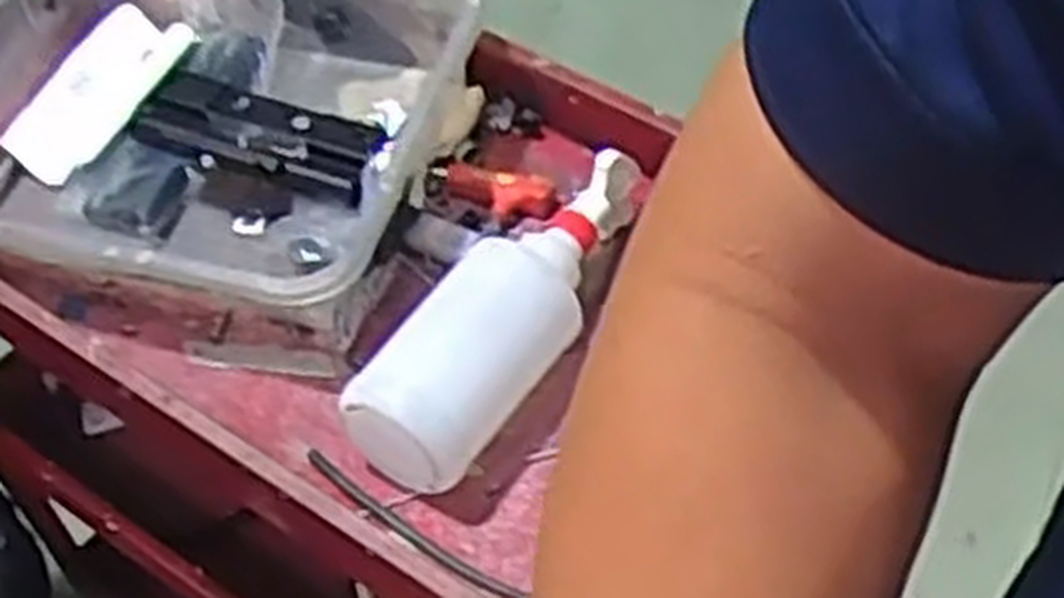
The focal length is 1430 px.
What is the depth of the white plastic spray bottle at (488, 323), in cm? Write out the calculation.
Edge pixels: (637, 167), (368, 464)
Physical size: about 23.8 cm
Size in pixels = sqrt((637 - 368)^2 + (464 - 167)^2) = 401 px
Distance = focal length * physical size / size in pixels = 1430 * 23.8 / 401 = 84.9 cm
